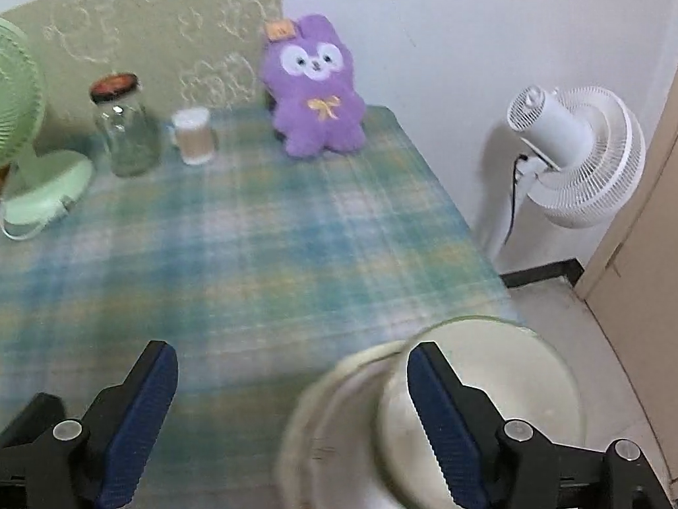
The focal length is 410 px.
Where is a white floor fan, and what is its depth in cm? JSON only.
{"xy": [572, 154], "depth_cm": 59.4}
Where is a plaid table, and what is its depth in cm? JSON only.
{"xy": [215, 267], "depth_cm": 44.8}
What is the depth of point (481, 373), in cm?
22.3
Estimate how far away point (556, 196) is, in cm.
63.8
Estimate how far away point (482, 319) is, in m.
0.228
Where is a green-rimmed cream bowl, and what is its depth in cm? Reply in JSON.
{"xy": [506, 385], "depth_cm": 21.8}
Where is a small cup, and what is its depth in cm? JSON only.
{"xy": [194, 138], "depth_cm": 55.5}
